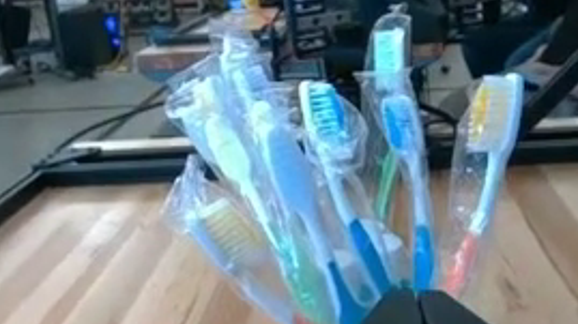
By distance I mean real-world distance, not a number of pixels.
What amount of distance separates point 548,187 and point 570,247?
107 millimetres

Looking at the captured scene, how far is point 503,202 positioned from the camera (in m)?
0.545

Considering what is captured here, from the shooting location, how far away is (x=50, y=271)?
51.4cm

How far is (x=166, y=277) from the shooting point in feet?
1.600

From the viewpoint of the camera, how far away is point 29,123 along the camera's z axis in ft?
12.676

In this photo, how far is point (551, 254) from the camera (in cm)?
45.7

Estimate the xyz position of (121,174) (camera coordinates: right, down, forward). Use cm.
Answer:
(-15.9, 1.3, 68.5)

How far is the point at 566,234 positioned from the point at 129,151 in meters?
0.447

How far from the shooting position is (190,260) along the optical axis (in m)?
0.510

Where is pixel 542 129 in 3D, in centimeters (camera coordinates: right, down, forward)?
(25.5, -3.2, 68.3)

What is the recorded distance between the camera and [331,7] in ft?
1.787

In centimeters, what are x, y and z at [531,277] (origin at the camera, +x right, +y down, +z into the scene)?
(15.7, 7.5, 43.4)

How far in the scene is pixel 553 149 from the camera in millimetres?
635

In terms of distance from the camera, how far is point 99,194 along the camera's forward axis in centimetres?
65.2
